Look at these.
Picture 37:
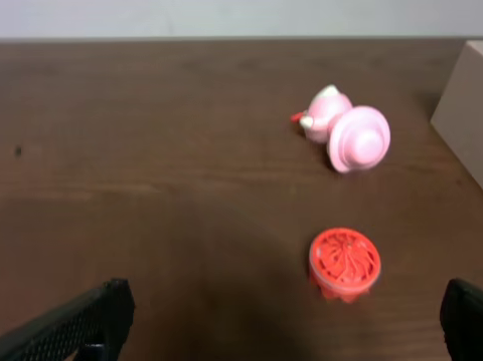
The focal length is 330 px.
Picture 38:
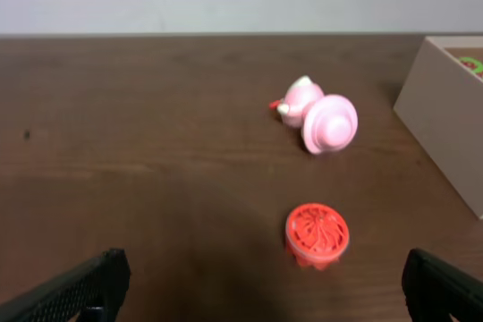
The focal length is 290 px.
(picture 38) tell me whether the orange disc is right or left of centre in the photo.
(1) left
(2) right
2
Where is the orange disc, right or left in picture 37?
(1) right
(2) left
1
